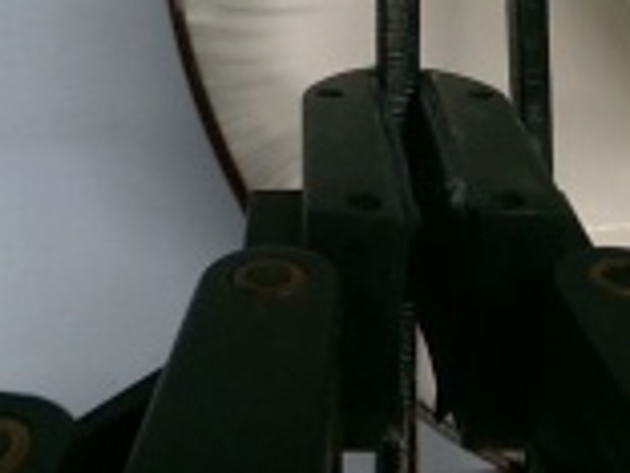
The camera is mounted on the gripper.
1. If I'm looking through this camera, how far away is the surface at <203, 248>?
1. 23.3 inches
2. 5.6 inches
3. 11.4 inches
2
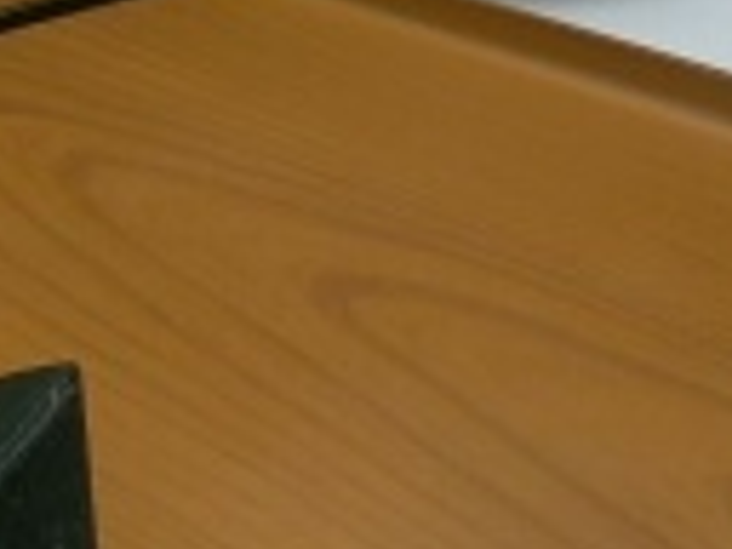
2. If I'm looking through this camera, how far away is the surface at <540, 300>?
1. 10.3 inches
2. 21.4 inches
1
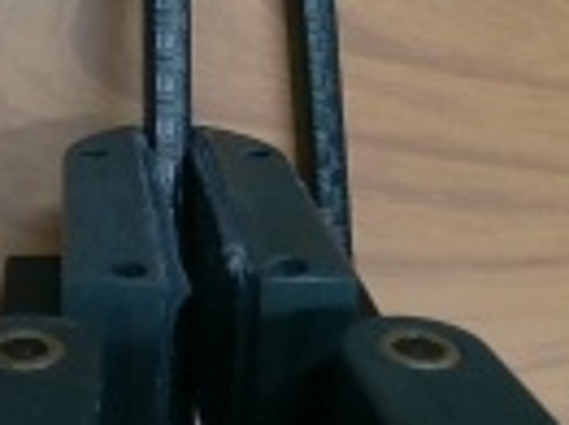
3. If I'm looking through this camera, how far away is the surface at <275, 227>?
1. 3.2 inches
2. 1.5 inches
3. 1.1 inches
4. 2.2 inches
1
